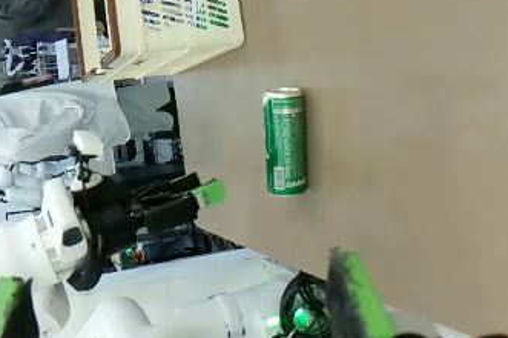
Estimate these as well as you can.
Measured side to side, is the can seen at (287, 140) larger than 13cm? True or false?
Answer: false
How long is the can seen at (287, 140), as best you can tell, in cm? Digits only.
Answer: 13.2
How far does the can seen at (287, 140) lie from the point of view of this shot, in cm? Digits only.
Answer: 67.0
